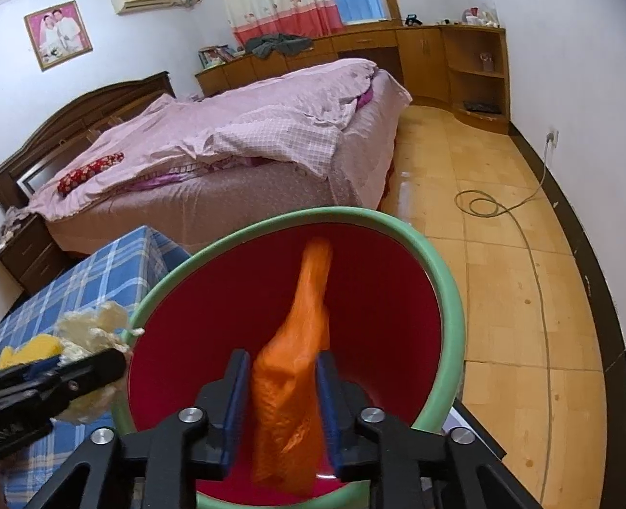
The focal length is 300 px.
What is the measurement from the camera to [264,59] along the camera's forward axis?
262.7 centimetres

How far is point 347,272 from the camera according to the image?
26.6cm

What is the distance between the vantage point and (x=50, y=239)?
1.370 m

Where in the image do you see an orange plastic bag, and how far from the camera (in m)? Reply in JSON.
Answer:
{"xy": [291, 385], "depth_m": 0.116}

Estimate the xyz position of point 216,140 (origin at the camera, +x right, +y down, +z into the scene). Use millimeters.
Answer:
(-250, -308, 728)

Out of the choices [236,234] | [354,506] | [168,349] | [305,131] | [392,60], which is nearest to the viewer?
[354,506]

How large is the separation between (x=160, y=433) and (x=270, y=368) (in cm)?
6.3

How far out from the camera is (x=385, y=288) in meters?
0.241

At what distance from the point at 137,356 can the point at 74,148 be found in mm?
2424

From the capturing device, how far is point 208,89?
3.018m

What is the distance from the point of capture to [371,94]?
118.2 cm

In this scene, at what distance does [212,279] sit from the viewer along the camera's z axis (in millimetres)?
267

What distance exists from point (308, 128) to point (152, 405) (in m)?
0.666

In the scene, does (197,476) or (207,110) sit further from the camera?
(207,110)

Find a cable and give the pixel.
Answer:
(484, 202)

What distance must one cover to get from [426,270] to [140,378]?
0.714 ft

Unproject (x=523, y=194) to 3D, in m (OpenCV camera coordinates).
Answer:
(1.039, -0.316, 1.177)

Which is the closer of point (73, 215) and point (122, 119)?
point (73, 215)

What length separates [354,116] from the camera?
89.2 centimetres
